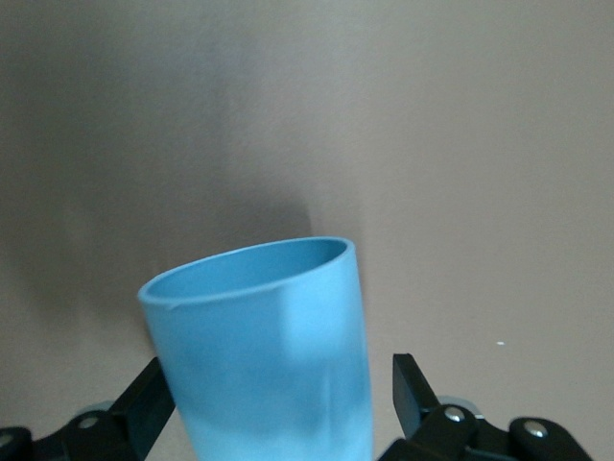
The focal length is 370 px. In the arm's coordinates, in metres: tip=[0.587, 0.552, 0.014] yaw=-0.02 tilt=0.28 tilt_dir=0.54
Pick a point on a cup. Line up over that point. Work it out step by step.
Cup: pixel (256, 327)
Where the gripper would land: (284, 367)
Gap right in the picture: about -0.018 m
Gap up in the picture: about 0.030 m
Picture right, in the arm's axes = (cos(yaw), sin(yaw)) = (cos(-0.02), sin(-0.02)) = (1.000, -0.020)
Picture up, in the arm's axes = (-sin(yaw), cos(yaw)) = (0.020, 1.000)
Move = gap right * picture right + gap up * picture up = -0.018 * (1.000, -0.020) + 0.030 * (0.020, 1.000) = (-0.017, 0.030) m
Goal = tip + move = (0.587, 0.552) + (-0.017, 0.030) = (0.570, 0.582) m
Length of the move = sqrt((-0.017)^2 + 0.030^2) = 0.034 m
Lined up to begin with (within 0.02 m)? 0.034 >= 0.02, so no
